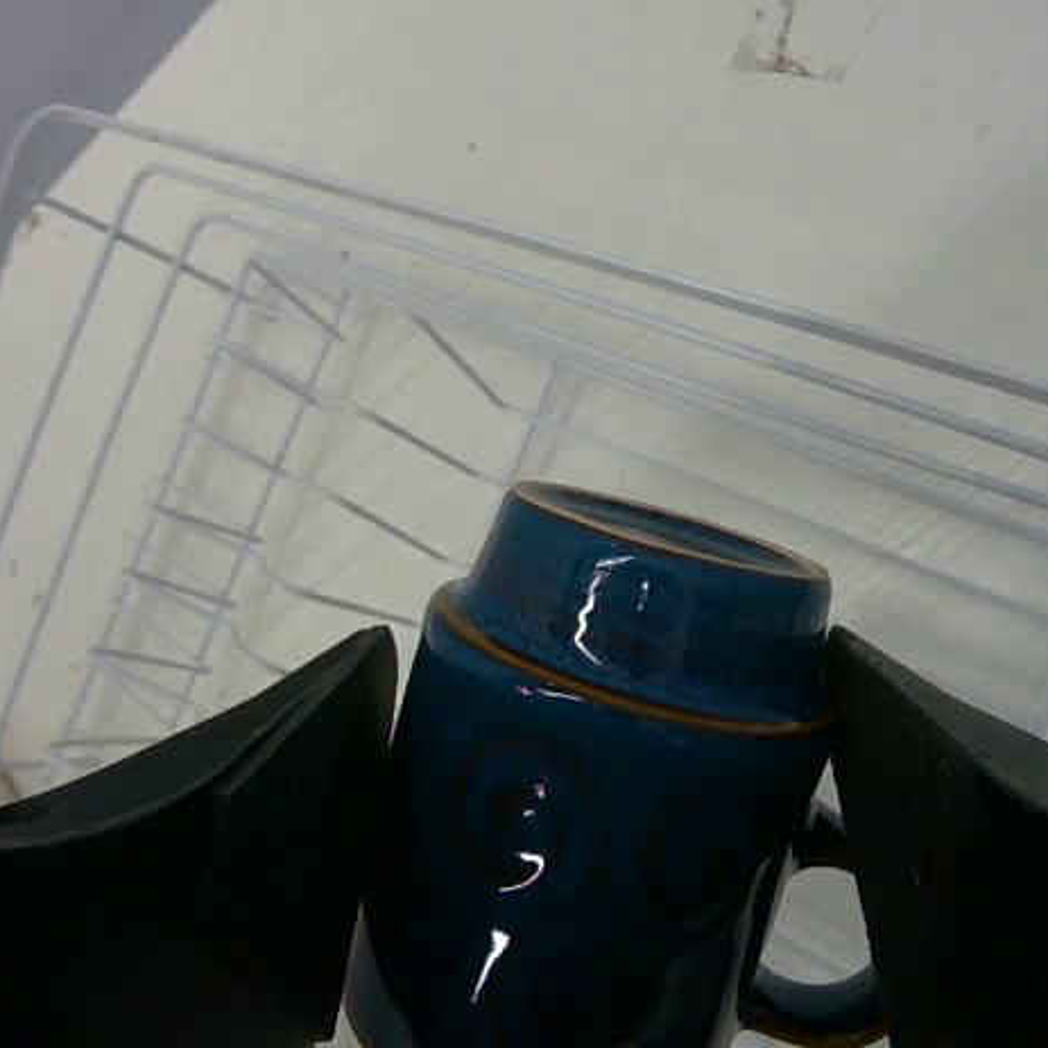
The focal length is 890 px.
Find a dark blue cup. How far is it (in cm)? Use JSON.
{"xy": [610, 743], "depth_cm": 10.3}
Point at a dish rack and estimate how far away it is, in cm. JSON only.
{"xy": [243, 392], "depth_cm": 41.6}
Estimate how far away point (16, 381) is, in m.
0.492
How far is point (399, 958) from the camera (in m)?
0.111
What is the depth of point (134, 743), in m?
0.414
